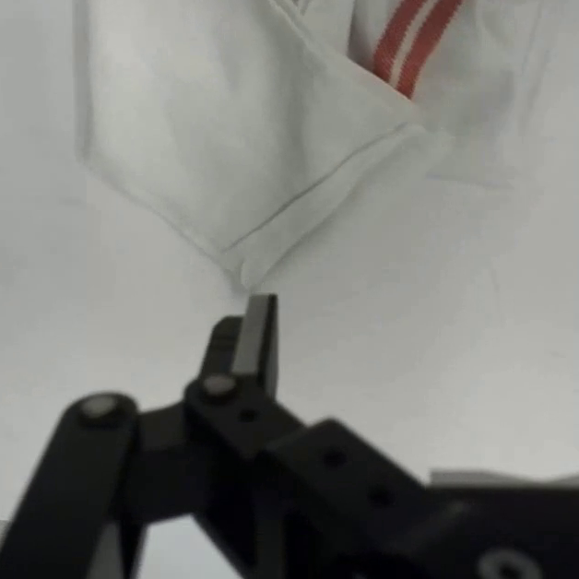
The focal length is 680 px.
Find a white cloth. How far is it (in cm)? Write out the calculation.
Location: (308, 38)
Edges: (88, 101), (519, 101)
Span in pixels = 519 - 88 = 431 px
True span ~ 22.2 cm
Depth = focal length * true span / span in pixels = 680 * 22.2 / 431 = 35.0 cm
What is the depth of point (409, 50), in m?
0.329
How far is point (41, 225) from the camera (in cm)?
38.8
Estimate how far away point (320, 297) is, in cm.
40.5
